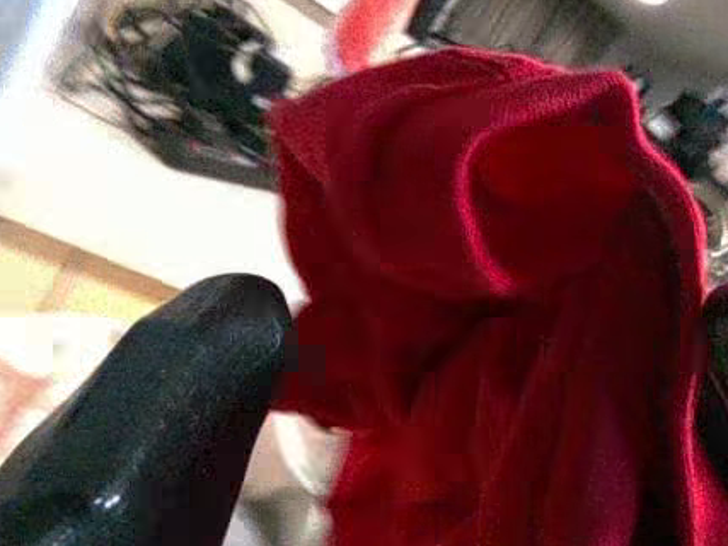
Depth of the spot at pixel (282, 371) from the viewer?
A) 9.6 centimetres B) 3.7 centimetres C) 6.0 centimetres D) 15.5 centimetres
A) 9.6 centimetres
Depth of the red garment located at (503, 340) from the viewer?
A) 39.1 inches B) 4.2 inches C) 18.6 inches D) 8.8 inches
B) 4.2 inches
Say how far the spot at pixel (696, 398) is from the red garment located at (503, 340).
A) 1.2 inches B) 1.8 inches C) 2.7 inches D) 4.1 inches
A) 1.2 inches
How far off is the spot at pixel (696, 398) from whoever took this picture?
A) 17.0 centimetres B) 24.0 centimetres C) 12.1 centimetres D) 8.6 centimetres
D) 8.6 centimetres
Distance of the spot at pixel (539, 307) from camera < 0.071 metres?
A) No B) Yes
A) No
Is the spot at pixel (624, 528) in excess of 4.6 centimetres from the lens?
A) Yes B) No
A) Yes
